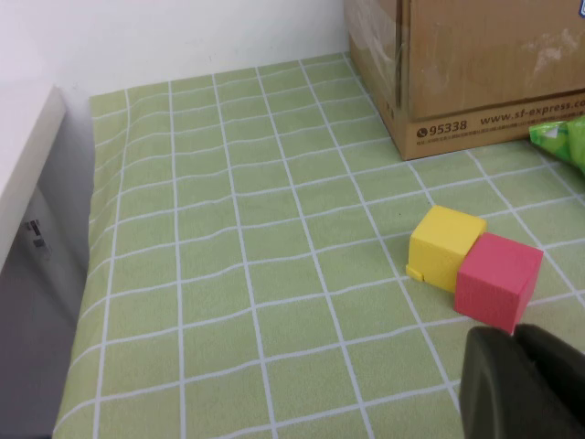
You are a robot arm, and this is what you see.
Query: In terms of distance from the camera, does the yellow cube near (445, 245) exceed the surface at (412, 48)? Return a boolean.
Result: False
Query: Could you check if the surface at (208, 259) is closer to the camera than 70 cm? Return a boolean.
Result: True
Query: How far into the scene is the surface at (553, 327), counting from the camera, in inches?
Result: That's 12.7 in.
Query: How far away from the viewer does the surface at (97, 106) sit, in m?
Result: 0.614 m.
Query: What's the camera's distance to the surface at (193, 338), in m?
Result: The depth is 0.347 m.
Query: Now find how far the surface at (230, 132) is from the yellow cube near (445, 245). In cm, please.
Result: About 27.0 cm, straight-line.
